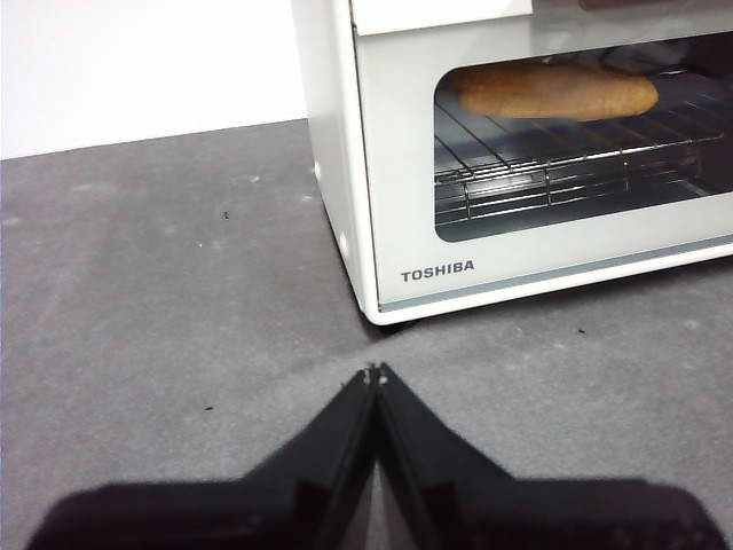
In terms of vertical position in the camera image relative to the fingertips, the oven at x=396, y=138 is further up.
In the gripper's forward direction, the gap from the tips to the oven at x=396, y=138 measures 13 centimeters.
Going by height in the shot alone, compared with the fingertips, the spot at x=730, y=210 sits higher.
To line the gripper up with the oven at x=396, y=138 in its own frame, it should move 1 centimeter to the right and 5 centimeters up.
